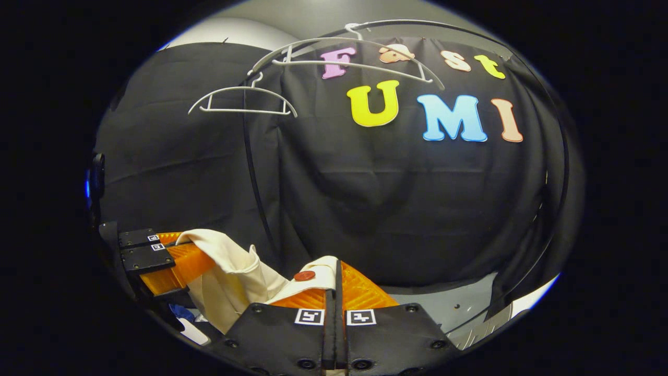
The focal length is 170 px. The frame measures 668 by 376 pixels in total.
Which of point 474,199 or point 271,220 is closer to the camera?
point 474,199

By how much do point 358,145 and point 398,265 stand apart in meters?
0.779

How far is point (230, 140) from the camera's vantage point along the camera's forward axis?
770 mm

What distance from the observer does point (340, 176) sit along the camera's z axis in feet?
2.838

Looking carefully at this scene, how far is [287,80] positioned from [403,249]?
4.799 ft

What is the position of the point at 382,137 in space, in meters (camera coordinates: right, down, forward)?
(0.235, -0.307, 0.775)

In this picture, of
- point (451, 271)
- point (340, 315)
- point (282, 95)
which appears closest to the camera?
point (340, 315)

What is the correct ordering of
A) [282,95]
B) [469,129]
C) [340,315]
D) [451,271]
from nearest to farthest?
[340,315], [469,129], [451,271], [282,95]

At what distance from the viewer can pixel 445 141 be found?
2.125 feet

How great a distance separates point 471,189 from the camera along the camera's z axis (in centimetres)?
61.3

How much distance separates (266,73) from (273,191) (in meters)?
1.017

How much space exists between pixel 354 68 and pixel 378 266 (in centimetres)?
138.2

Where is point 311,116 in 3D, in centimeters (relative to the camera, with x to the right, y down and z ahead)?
(-14.0, -51.2, 90.1)

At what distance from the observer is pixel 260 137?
94.2 cm

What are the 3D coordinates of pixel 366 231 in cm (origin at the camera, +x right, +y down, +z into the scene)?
(16.9, 23.9, 86.4)

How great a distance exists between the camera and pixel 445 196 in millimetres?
679

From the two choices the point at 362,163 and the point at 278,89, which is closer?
the point at 362,163

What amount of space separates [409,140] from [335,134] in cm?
39.2

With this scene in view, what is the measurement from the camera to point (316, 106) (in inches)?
35.13

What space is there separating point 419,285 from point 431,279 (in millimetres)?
97

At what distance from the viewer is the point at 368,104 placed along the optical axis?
0.777 meters

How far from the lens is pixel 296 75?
36.64 inches

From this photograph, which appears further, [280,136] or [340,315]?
[280,136]
